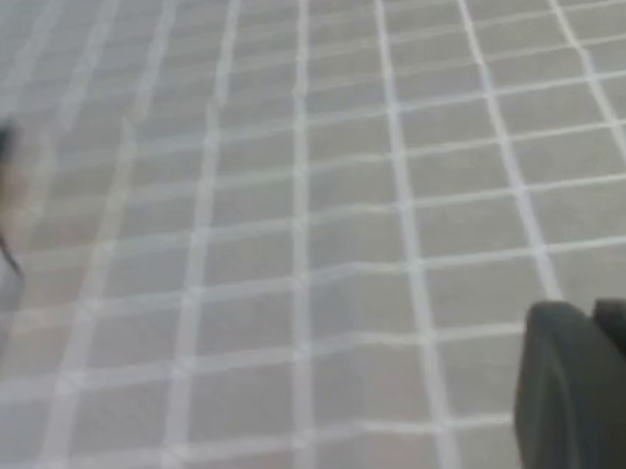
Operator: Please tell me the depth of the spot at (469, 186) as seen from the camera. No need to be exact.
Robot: About 16 inches.
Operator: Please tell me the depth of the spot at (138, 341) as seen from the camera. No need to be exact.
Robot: About 14 inches.
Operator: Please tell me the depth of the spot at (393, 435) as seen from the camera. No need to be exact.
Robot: About 12 inches.
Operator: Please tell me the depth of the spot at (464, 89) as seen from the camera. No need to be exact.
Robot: About 18 inches.
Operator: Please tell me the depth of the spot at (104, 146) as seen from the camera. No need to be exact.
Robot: About 19 inches.
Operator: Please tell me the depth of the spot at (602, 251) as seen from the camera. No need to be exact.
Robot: About 14 inches.
